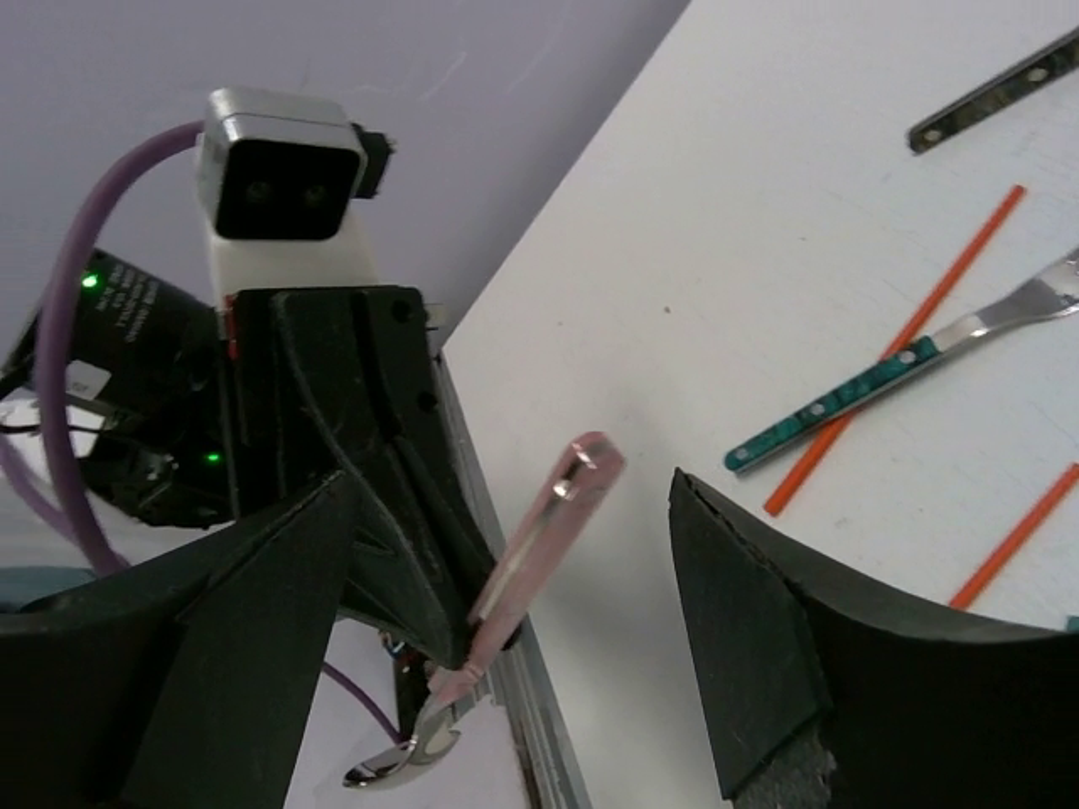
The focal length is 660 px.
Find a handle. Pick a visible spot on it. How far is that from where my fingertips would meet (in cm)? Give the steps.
Where the fingertips would meet: pixel (511, 488), depth ≈ 14.9 cm
Handle: pixel (907, 361), depth ≈ 29.6 cm
Forward = object depth - fingertip depth = 29.6 - 14.9 = 14.7 cm
Right of the fingertips ≈ 17.2 cm
Down from the fingertips ≈ -4.0 cm
Straight-line distance = √(forward² + right² + down²) = √(14.7² + 17.2² + (-4.0)²) = 23.0 cm
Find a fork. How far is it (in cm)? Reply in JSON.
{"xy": [1047, 295], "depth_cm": 27.1}
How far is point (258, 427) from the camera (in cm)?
20.8
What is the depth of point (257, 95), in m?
0.195
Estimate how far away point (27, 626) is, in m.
0.061
